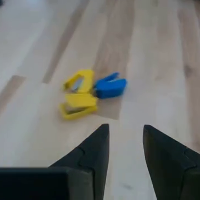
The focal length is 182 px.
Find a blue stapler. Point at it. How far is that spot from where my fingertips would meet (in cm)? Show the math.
Where the fingertips would meet: at (127, 131), depth ≈ 10.9 cm
Blue stapler: at (110, 87), depth ≈ 21.0 cm
Forward = object depth − fingertip depth = 21.0 − 10.9 = 10.1 cm
Right of the fingertips ≈ -0.9 cm
Down from the fingertips ≈ -3.4 cm
Straight-line distance = √(forward² + right² + down²) = √(10.1² + (-0.9)² + (-3.4)²) = 10.7 cm
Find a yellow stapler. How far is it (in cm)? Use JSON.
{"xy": [78, 96], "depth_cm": 19.4}
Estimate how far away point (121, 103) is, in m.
0.220
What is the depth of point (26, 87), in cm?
20.7
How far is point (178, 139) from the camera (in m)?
0.208
